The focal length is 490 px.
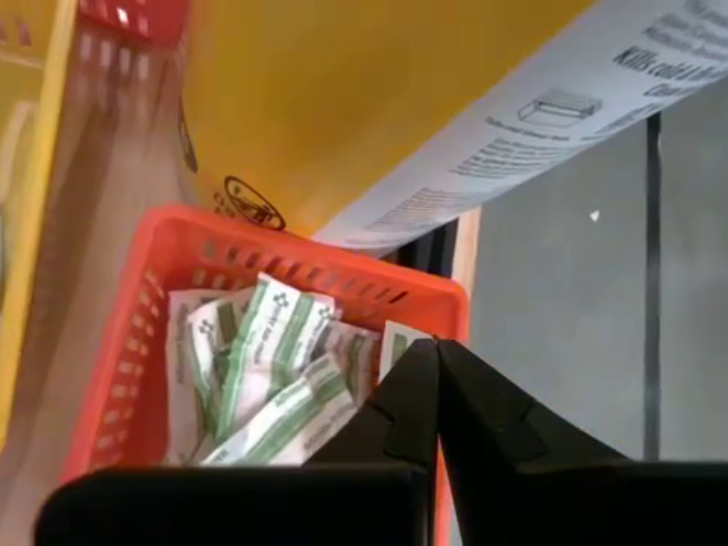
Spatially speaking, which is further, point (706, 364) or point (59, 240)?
point (706, 364)

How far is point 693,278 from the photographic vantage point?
1.671 meters

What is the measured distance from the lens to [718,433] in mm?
1581

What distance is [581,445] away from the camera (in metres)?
0.060

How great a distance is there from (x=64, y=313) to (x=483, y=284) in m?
1.202

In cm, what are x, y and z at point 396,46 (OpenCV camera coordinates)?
(0.5, -3.5, 7.6)

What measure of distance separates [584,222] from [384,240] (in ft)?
4.951

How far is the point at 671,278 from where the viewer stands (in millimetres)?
1618

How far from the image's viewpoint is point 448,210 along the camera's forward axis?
0.138m

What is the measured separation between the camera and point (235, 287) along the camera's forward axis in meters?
0.177

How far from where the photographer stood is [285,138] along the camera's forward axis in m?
0.115

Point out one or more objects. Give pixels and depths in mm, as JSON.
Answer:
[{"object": "red-orange basket", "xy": [298, 288], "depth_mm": 182}]

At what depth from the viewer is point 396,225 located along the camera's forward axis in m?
0.143

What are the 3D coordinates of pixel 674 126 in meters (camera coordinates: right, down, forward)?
(1.181, -0.558, 1.786)

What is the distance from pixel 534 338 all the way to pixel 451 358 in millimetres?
1342

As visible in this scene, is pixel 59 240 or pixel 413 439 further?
pixel 59 240

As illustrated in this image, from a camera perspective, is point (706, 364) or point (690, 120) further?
point (690, 120)

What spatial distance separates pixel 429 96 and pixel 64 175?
0.527 ft
